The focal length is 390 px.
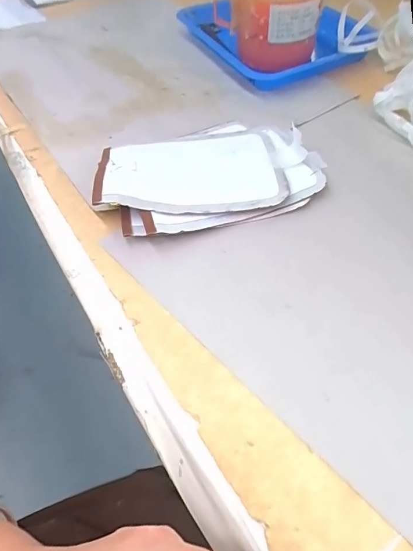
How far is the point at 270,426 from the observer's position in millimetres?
259

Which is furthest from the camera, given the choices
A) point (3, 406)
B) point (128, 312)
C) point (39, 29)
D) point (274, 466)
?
point (3, 406)

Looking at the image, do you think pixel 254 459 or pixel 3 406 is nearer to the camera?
pixel 254 459

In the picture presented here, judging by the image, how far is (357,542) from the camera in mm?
220

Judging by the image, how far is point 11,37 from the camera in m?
0.65

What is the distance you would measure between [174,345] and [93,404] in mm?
1709

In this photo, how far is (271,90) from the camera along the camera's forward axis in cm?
50.3

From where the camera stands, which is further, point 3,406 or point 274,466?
point 3,406

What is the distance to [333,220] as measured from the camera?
0.35 metres

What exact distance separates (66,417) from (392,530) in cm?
180.3

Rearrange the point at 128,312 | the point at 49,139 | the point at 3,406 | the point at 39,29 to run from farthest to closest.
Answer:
the point at 3,406 → the point at 39,29 → the point at 49,139 → the point at 128,312

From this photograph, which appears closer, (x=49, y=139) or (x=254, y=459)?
(x=254, y=459)

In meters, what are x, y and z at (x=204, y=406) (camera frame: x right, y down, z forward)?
(-0.001, 0.089, 0.268)

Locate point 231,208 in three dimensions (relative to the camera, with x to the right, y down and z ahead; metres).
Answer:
(0.023, -0.063, 0.357)

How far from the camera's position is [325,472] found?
0.24 metres

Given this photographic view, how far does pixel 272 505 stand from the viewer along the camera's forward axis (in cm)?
23.2

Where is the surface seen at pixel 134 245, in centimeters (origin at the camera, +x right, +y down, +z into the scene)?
(-6.6, -2.8, 35.4)

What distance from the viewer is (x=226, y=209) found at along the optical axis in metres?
0.36

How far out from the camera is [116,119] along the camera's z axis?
1.557 feet

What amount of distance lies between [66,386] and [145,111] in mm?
1571

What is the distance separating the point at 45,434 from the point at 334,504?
178.8 centimetres

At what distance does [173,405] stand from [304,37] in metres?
0.48

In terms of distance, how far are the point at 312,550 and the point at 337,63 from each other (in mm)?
538
